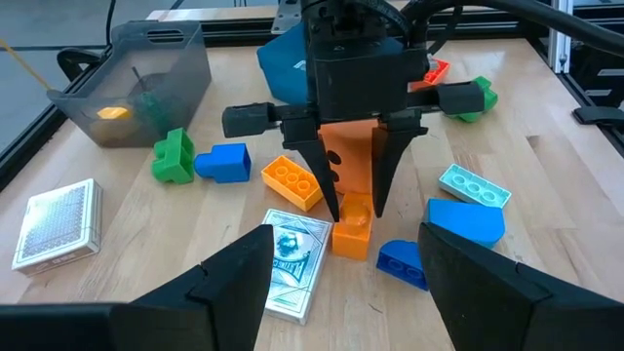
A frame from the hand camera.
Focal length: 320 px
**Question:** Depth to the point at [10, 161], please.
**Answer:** 38.4cm

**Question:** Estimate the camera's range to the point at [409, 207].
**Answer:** 32.5cm

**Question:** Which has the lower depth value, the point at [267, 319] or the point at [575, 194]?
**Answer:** The point at [267, 319]

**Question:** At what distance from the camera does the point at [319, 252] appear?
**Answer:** 27.8cm

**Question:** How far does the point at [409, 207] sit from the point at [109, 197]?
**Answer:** 33.5cm

